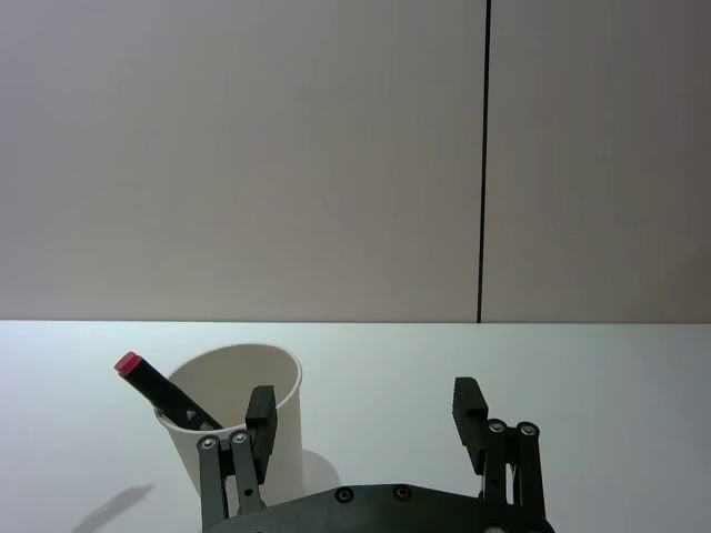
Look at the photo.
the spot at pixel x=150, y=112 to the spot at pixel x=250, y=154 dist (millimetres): 118
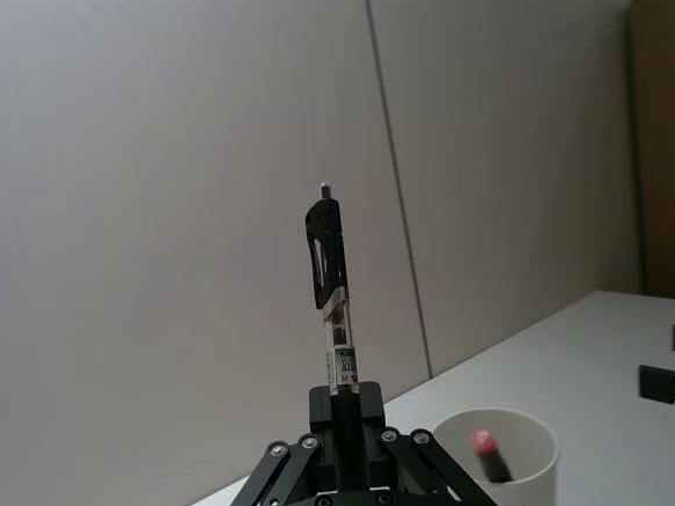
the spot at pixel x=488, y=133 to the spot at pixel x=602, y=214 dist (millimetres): 326
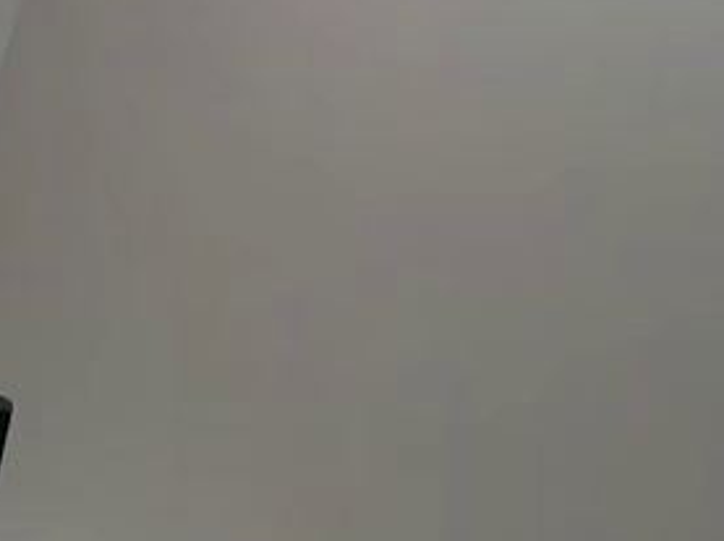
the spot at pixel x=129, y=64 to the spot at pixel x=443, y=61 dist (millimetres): 273
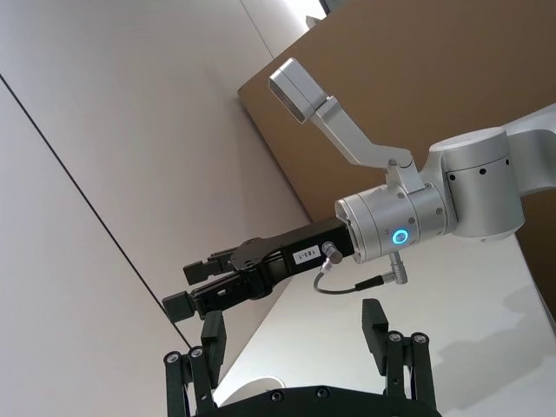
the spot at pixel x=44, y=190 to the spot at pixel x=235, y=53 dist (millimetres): 713
